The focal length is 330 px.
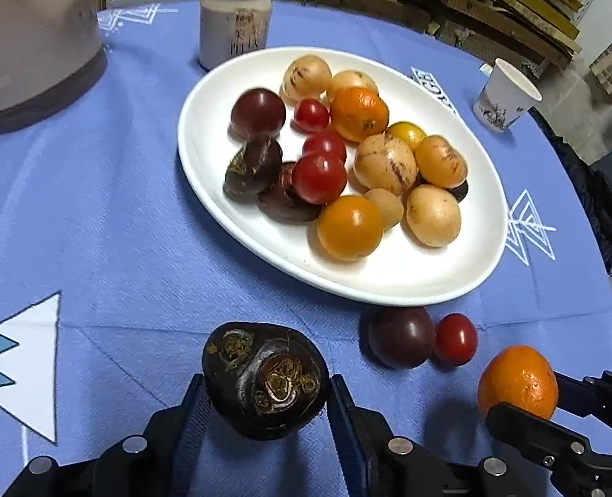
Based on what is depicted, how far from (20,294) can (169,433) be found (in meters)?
0.166

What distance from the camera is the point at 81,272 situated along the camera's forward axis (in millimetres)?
168

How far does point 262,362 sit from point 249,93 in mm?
184

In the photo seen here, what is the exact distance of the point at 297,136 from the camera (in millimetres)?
251

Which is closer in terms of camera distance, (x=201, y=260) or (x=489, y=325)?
(x=201, y=260)

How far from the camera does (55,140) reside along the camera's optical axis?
0.212m

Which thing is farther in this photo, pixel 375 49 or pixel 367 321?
pixel 375 49

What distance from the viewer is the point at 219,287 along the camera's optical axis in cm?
18.4

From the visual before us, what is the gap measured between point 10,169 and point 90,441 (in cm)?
23.1

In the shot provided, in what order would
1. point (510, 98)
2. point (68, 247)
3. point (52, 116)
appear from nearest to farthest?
point (68, 247) → point (52, 116) → point (510, 98)

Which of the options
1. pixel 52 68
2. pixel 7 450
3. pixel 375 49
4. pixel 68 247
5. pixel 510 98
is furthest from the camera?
pixel 375 49

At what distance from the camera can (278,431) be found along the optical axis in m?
0.099

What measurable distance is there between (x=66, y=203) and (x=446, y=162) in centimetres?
26.2

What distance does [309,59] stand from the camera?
249 mm

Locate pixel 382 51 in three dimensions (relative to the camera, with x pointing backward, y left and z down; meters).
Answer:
(-0.389, -0.111, -0.275)

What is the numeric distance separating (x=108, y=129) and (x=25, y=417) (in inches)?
8.88

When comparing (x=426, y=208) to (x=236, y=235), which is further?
(x=426, y=208)

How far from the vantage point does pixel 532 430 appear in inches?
4.01

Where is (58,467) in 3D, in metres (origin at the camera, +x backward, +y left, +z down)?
(-0.051, 0.062, 0.053)

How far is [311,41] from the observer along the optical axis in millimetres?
355

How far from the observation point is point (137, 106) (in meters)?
0.243

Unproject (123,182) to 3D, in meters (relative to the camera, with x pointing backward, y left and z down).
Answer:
(-0.204, 0.126, -0.051)

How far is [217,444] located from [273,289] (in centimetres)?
9.4
